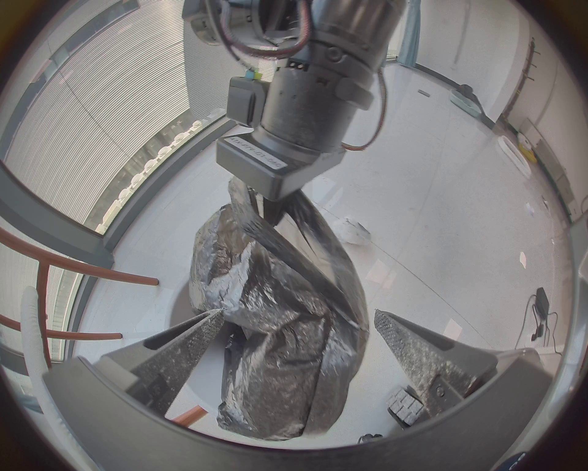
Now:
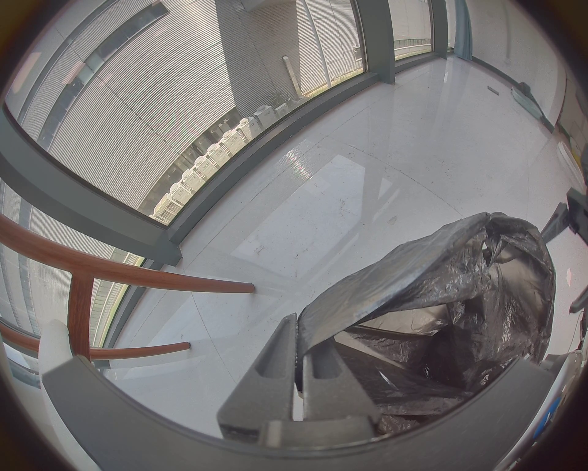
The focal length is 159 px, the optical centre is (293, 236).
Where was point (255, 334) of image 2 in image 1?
[160, 318]
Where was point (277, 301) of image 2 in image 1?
[173, 290]
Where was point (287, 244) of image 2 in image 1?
[181, 245]
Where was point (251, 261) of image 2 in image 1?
[158, 260]
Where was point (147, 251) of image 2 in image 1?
[87, 256]
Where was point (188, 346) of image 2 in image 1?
[121, 335]
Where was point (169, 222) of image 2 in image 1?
[105, 231]
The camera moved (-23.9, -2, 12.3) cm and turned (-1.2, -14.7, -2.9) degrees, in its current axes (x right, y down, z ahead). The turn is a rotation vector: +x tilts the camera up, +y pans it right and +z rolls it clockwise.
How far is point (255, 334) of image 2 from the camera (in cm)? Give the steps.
Match in image 1: (160, 318)
Lens distortion: too large to triangulate
Depth by eye ≈ 38.5 cm
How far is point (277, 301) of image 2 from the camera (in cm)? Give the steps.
Match in image 1: (173, 290)
Lens distortion: too large to triangulate
Depth by eye ≈ 40.3 cm
